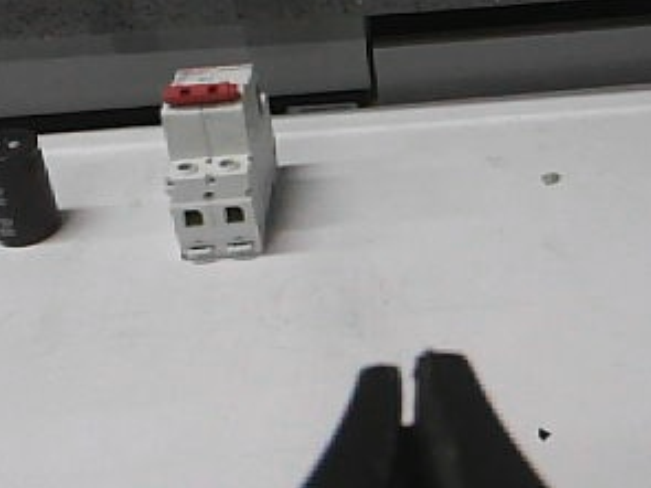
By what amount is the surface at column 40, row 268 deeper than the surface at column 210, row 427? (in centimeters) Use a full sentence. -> Measured from the camera, the surface at column 40, row 268 sits behind the surface at column 210, row 427 by 10.0 centimeters.
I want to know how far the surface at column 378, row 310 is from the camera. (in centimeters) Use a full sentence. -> The z-distance from the camera to the surface at column 378, row 310 is 43.8 centimeters.
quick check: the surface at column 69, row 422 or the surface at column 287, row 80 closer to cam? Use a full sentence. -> Between the surface at column 69, row 422 and the surface at column 287, row 80, the lens is nearest to the surface at column 69, row 422.
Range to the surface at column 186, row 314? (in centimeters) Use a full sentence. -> The distance from the camera to the surface at column 186, row 314 is 45.1 centimeters.
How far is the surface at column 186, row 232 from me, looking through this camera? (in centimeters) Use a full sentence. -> The distance from the camera to the surface at column 186, row 232 is 47.4 centimeters.
